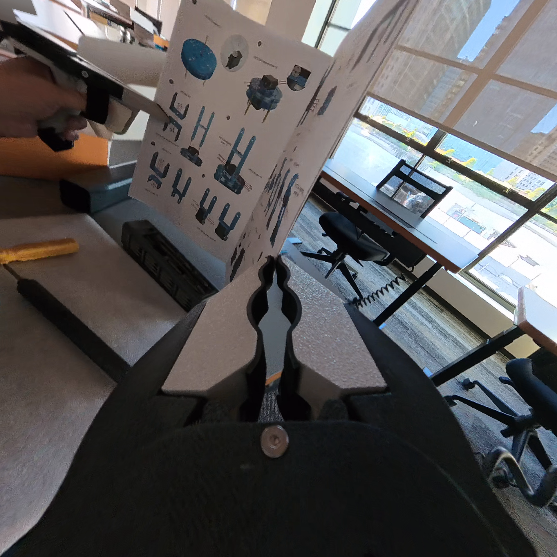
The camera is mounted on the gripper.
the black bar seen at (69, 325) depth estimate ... 221 mm.
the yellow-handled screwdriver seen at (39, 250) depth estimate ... 263 mm.
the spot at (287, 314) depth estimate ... 109 mm.
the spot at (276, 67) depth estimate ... 272 mm.
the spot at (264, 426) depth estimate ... 52 mm.
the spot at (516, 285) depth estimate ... 2450 mm.
